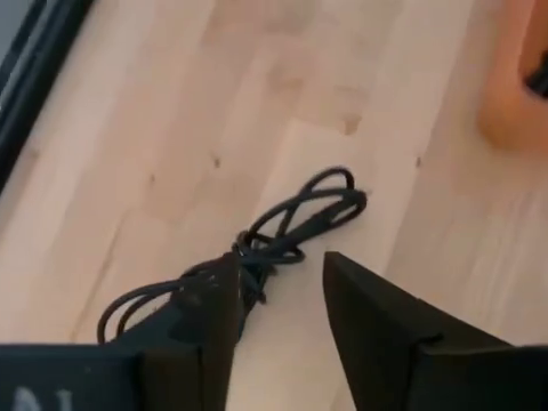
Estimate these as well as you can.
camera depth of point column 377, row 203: 0.237 m
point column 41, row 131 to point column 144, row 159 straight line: 0.098 m
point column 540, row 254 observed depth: 0.217 m
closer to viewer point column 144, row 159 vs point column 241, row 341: point column 241, row 341
